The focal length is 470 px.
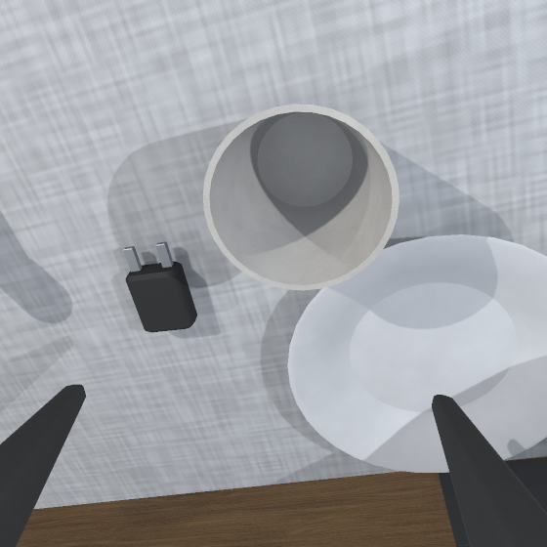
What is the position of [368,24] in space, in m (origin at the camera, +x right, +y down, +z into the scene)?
(0.048, -0.126, 0.241)

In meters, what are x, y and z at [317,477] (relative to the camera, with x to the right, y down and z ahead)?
(0.038, 0.175, 0.407)

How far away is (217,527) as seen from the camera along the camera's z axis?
76.19 inches

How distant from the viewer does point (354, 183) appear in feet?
0.870

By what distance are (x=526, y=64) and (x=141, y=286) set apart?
9.92 inches

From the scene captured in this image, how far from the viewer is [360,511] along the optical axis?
1.805 metres

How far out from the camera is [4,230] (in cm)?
31.8

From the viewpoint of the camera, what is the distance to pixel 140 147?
0.925 feet

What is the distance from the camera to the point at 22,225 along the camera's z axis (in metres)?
0.315

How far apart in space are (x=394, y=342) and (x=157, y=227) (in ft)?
0.582

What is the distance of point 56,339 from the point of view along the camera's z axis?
35.9 centimetres

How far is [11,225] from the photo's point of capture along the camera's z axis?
0.315m

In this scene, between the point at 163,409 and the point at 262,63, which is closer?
the point at 262,63

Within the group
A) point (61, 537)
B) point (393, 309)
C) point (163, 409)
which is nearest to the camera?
point (393, 309)

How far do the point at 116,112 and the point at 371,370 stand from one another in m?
0.239

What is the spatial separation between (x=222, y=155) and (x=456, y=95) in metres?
0.137

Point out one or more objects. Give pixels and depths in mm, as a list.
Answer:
- cup (301,196): 284 mm
- plug (160,291): 306 mm
- plate (425,348): 328 mm

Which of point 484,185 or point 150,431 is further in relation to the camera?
point 150,431
